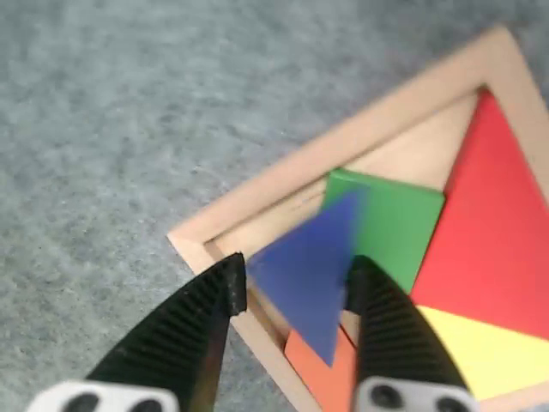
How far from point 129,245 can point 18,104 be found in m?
0.063

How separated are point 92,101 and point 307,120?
7.2cm

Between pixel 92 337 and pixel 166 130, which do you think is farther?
pixel 92 337

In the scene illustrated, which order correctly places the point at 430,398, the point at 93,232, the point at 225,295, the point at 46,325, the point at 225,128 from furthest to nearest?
the point at 46,325 → the point at 93,232 → the point at 225,128 → the point at 225,295 → the point at 430,398

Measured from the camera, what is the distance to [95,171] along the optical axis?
143mm

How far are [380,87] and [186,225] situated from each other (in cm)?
8.3

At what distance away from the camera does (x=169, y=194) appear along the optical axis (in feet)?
0.470

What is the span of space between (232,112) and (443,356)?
0.092 metres

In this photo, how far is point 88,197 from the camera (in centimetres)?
14.8

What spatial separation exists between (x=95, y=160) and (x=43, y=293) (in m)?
0.073

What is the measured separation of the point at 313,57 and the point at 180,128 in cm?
5.0

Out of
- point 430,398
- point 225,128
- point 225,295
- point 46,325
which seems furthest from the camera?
point 46,325

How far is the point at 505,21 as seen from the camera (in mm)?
119

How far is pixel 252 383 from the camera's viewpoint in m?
0.189

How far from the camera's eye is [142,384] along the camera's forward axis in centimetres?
7.8

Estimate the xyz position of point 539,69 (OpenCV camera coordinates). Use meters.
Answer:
(0.085, -0.042, 0.123)

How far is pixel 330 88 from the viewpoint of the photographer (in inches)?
4.88

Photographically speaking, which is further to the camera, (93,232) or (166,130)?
(93,232)

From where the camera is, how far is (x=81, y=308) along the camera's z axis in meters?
0.174

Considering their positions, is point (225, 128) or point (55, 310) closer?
point (225, 128)

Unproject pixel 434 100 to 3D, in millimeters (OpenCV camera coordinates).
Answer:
(49, -30, 117)

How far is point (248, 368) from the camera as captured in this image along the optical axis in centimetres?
18.5

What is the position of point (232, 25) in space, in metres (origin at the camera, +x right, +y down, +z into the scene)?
(-0.011, -0.053, 0.117)
